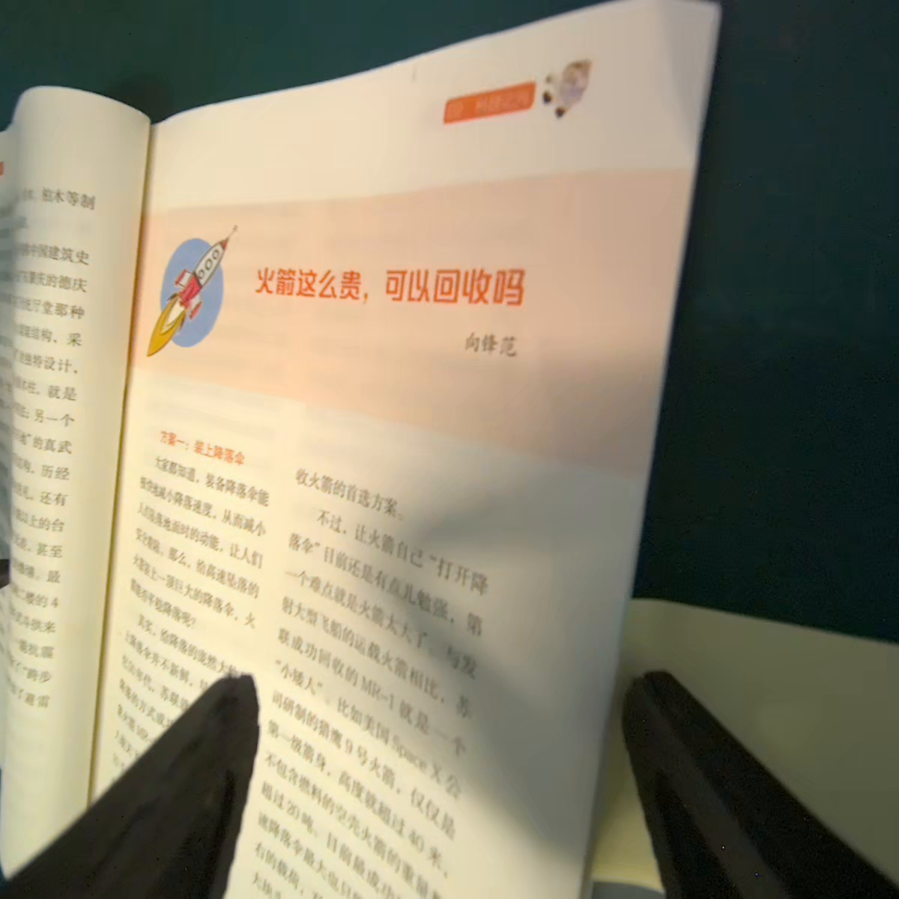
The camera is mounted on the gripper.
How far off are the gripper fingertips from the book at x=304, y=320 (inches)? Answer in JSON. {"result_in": 3.8}
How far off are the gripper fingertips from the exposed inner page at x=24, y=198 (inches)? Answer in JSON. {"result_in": 7.5}
